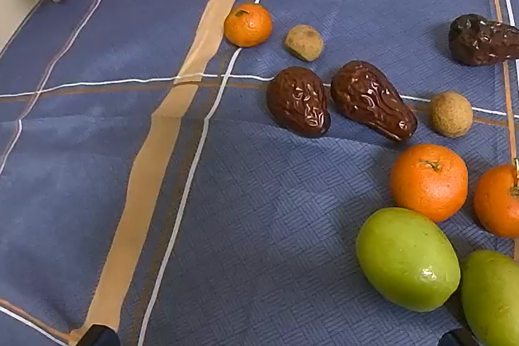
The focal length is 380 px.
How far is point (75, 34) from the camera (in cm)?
36.6
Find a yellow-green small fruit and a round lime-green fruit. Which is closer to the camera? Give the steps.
Yellow-green small fruit: pixel (449, 108), depth ≈ 18.3 cm
Round lime-green fruit: pixel (404, 254), depth ≈ 15.1 cm
Comparison: 15.1 < 18.3
Closer: round lime-green fruit
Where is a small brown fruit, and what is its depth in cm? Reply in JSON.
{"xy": [305, 41], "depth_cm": 23.2}
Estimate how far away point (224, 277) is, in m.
0.203
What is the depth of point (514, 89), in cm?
19.7
